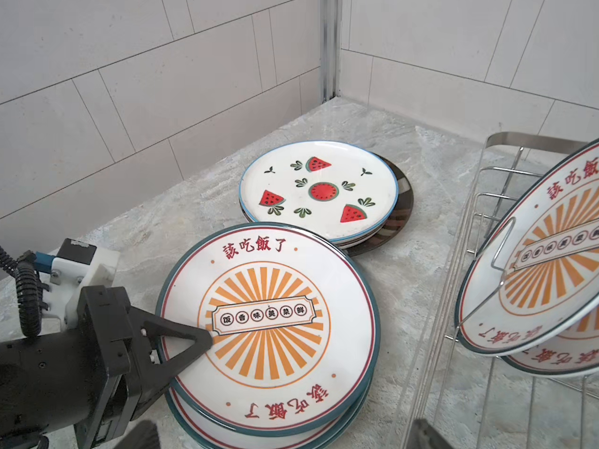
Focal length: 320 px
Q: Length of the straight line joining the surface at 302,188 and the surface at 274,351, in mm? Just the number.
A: 226
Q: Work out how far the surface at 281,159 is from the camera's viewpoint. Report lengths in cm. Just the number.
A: 49.0
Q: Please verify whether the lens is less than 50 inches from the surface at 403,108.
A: Yes
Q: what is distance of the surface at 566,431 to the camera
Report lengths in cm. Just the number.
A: 25.6
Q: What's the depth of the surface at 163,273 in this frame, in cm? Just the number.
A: 39.2
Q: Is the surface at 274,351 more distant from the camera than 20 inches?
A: No
